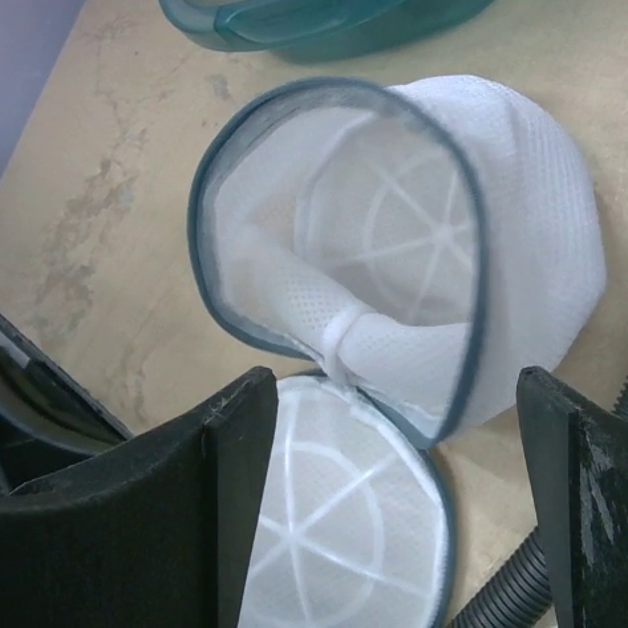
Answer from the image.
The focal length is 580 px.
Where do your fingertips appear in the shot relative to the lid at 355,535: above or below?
above
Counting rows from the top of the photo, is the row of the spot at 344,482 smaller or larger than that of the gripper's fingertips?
larger
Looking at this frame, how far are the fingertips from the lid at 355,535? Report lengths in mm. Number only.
159
